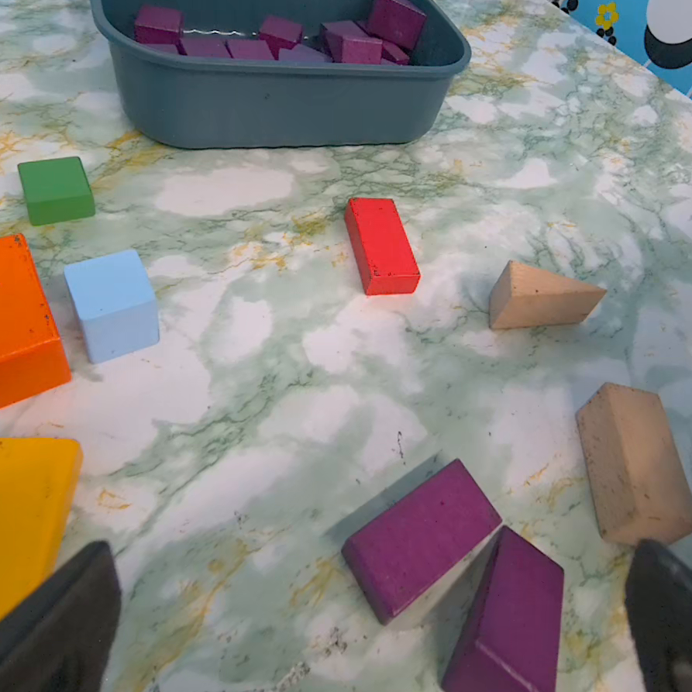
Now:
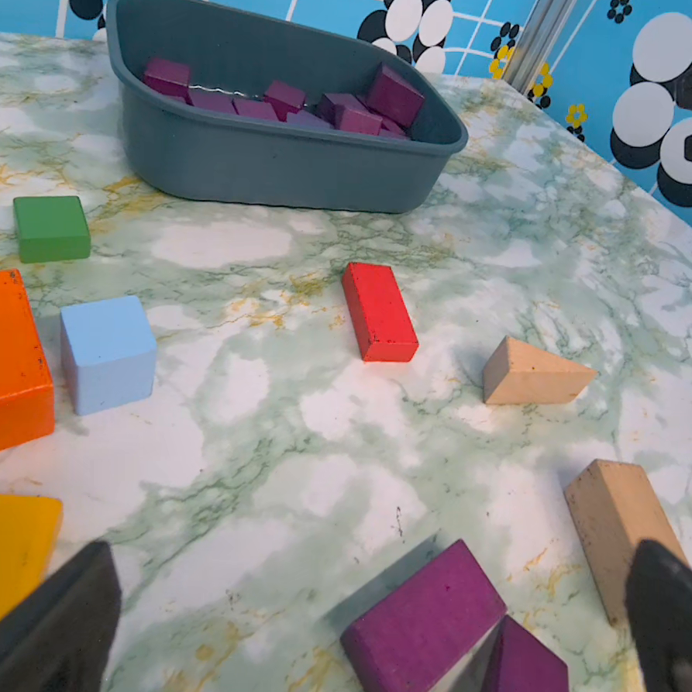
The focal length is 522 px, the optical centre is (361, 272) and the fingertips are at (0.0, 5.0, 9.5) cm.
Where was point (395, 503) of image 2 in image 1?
[397, 428]
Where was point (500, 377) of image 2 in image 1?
[504, 302]
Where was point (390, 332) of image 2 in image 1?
[391, 266]
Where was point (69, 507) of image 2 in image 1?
[87, 446]
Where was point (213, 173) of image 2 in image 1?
[207, 121]
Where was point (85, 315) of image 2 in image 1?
[85, 273]
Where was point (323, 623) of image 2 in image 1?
[325, 537]
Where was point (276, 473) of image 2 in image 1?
[279, 406]
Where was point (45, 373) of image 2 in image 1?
[51, 328]
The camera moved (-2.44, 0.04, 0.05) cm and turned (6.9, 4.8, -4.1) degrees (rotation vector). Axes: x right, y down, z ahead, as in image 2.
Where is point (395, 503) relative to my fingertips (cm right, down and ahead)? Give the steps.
Match in image 1: (397, 428)
Lens distortion: small
Without the rotation = (397, 428) rotated by (-6.9, -4.8, 4.1) degrees = (340, 500)
Shift in x = 340 − 395 = -55 px
Pixels from centre = 340 − 361 = -21 px
Depth = (focal length × move right − pixels from centre × move ahead) / shift = (522 × (-2.44) − (-21) × 0.05) / (-55) = (-1273.68 − (-1.05)) / (-55) = -1272.63 / (-55) = 23.1 cm
Right of the camera ≈ 1.5 cm
Down from the camera ≈ 9.6 cm
Offset = (right, down, depth) − fingertips = (1.5, 9.6, 23.1) − (0.0, 5.0, 9.5) = (1.5, 4.6, 13.6) cm
Is that point where the fingertips would close? no
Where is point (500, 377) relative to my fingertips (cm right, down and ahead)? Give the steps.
Match in image 1: (504, 302)
Lens distortion: small
Without the rotation = (504, 302) rotated by (-6.9, -4.8, 4.1) degrees = (455, 373)
Shift in x = 455 − 500 = -45 px
Pixels from centre = 455 − 361 = 94 px
Depth = (focal length × move right − pixels from centre × move ahead) / shift = (522 × (-2.44) − 94 × 0.05) / (-45) = (-1273.68 − 4.7) / (-45) = -1278.38 / (-45) = 28.4 cm
Right of the camera ≈ 7.6 cm
Down from the camera ≈ 5.3 cm
Offset = (right, down, depth) − fingertips = (7.6, 5.3, 28.4) − (0.0, 5.0, 9.5) = (7.6, 0.3, 18.9) cm
Is that point where the fingertips would close? no
